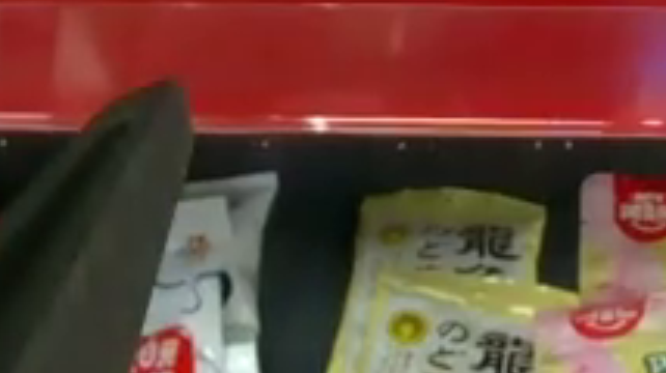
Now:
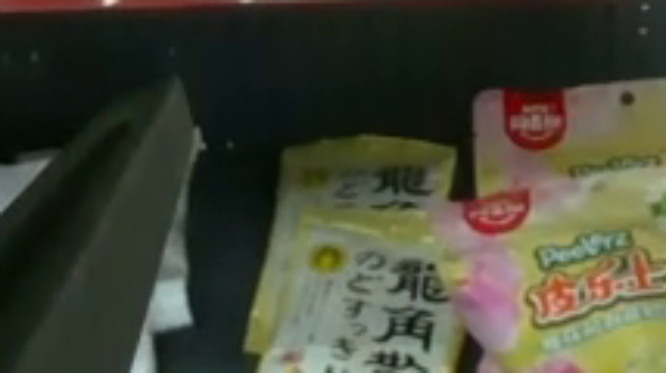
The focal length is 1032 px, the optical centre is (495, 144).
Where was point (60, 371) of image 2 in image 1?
on the gripper
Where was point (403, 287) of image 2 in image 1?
[487, 364]
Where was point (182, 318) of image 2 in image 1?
out of view
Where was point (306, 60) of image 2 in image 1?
hidden
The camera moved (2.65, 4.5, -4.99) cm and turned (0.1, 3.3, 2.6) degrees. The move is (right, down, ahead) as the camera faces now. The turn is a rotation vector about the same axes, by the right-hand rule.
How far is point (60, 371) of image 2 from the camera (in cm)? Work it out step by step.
Match in image 1: it moves with the camera, so can't triangulate
Depth by eye ≈ 9.1 cm
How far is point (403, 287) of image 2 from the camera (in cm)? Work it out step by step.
Match in image 1: (487, 364)
Lens distortion: small
Corrected for the turn = (487, 364) rotated by (-0.1, -3.3, -2.6) degrees = (438, 368)
Disparity in y = 368 - 287 = 81 px
Pixels from centre = 368 - 144 = 224 px
Depth = (focal length · move down - pixels from centre · move ahead) / disparity = (1032 · 4.5 - 224 · (-4.99)) / 81 = (4644 - (-1117.76)) / 81 = 5761.76 / 81 = 71.1 cm
